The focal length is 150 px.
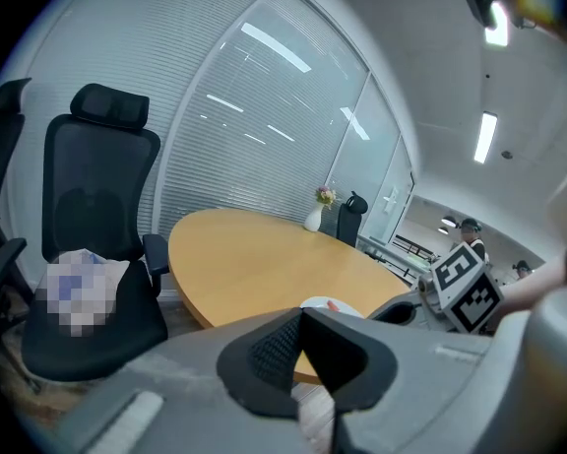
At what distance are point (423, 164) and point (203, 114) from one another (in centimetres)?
436.0

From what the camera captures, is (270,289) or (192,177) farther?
(192,177)

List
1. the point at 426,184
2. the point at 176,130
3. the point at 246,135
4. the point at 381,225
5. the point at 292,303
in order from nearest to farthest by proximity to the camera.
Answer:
the point at 292,303 → the point at 176,130 → the point at 246,135 → the point at 381,225 → the point at 426,184

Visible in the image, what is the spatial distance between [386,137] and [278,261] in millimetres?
1986

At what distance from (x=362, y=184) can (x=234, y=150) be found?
1342 mm

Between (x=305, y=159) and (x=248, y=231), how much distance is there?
0.72 metres

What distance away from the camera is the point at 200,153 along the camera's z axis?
662 mm

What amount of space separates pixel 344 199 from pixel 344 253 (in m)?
0.82

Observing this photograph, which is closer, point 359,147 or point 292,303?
point 292,303

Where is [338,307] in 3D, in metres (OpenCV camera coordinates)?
(0.107, 0.162, 0.260)

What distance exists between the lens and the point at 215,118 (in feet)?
2.06

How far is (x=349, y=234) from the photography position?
1312 millimetres

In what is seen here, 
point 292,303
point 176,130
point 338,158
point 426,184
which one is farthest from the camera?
point 426,184

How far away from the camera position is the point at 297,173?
100.5cm

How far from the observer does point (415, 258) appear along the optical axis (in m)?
1.50

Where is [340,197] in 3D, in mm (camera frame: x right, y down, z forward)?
(535, -285, 1333)

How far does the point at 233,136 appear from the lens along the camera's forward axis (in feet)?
2.33

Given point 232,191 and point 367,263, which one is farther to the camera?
point 232,191

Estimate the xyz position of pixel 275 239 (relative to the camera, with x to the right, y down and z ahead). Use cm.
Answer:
(-3.2, 4.9, 56.3)

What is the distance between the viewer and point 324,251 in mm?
632

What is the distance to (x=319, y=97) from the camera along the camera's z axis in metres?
0.83

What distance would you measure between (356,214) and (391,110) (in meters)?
1.43

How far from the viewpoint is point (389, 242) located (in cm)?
301.8
